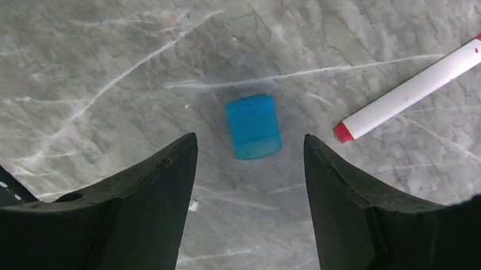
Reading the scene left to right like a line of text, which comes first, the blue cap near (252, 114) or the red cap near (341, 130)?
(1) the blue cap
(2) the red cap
1
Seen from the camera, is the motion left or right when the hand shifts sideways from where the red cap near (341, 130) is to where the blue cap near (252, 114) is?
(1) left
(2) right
1
